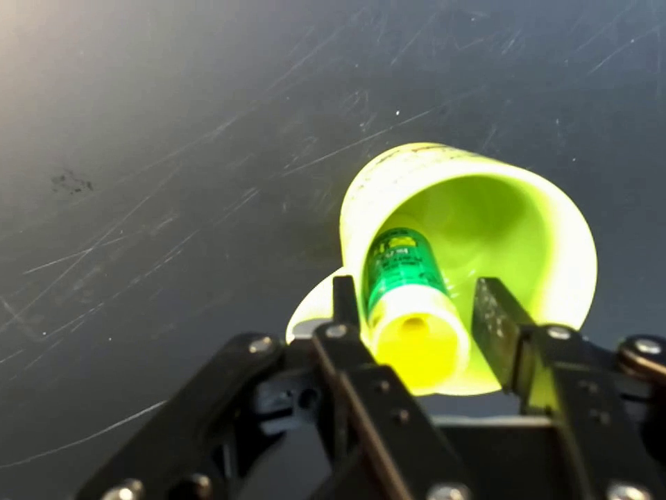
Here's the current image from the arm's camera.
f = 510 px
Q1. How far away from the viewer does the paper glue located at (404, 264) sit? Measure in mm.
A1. Maybe 179 mm.

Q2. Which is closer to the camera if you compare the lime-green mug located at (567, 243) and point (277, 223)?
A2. The nearer one is the lime-green mug located at (567, 243).

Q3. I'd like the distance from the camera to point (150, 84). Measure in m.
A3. It's 0.244 m away.

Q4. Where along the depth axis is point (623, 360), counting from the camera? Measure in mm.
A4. 120 mm from the camera.

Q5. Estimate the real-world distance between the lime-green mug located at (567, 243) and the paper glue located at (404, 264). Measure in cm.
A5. Best guess: 5.9 cm.

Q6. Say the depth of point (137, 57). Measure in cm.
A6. It's about 24.0 cm away.

